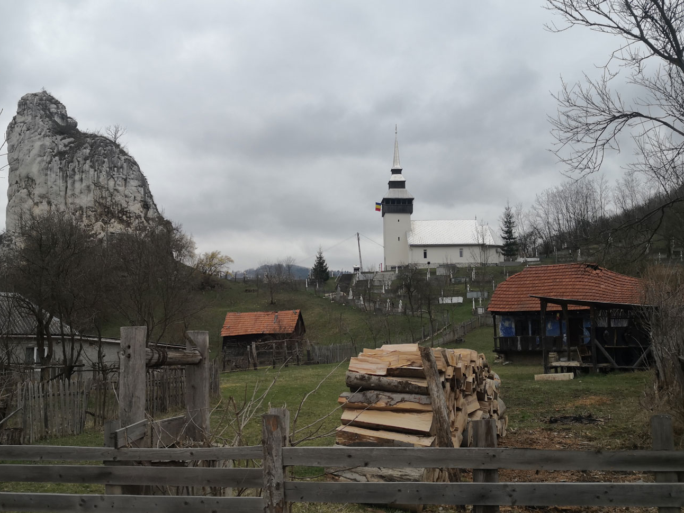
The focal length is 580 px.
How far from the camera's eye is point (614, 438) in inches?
413

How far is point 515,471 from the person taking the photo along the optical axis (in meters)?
8.94

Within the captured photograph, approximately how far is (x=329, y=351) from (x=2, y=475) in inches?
1232

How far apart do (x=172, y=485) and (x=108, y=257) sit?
90.1 ft

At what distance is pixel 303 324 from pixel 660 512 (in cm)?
4009

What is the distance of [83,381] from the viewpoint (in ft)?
44.6

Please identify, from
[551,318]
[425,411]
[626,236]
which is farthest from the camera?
[551,318]

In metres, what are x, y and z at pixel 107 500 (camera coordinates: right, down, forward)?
(-1.87, 1.94, 4.57)

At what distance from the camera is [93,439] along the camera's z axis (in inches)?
489

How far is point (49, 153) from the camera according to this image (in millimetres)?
66694

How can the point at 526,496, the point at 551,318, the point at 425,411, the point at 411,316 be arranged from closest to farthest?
the point at 526,496 < the point at 425,411 < the point at 551,318 < the point at 411,316

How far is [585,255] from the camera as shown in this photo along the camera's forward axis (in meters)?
16.8

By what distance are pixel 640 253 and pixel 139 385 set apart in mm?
13425

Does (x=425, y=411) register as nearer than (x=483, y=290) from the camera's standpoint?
Yes

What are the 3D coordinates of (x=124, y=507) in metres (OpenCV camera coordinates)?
(-1.73, 2.00, 4.55)

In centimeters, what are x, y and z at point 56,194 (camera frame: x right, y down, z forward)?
(-3295, -720, 6575)

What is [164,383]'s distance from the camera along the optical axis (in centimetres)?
1581

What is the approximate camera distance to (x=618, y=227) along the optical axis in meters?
14.4

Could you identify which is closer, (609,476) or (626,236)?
(609,476)

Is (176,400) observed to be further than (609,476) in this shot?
Yes

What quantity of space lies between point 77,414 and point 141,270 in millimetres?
10949

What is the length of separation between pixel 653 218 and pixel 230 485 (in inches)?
619

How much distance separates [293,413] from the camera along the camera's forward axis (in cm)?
1447
